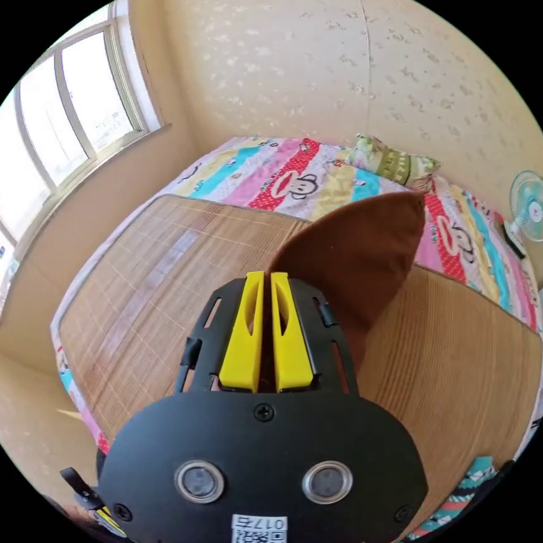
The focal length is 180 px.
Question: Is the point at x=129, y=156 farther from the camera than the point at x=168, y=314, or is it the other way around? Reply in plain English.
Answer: The point at x=129, y=156 is the farther one.

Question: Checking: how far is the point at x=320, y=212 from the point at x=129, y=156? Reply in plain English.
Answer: Around 118.1 cm.

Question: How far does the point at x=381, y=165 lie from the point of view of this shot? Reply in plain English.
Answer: About 56.7 cm.

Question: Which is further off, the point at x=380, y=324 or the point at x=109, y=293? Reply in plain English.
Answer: I think the point at x=109, y=293.

